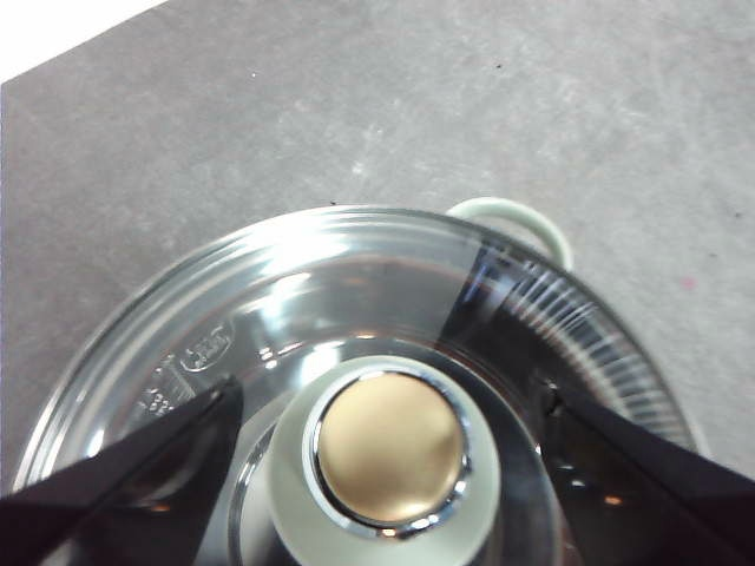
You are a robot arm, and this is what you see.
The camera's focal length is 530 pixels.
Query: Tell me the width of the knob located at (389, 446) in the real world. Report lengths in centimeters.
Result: The knob located at (389, 446): about 3.7 cm.
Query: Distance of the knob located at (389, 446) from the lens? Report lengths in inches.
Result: Around 5.5 in.
